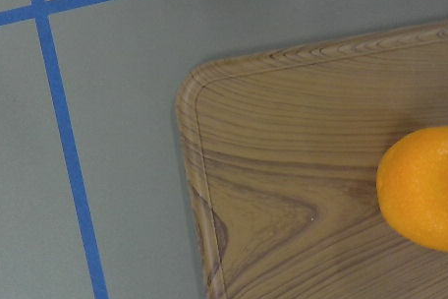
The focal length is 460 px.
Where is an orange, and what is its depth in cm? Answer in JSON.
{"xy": [438, 173], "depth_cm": 26.4}
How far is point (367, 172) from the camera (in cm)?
31.7
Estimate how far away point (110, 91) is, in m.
0.339
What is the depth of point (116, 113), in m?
0.338
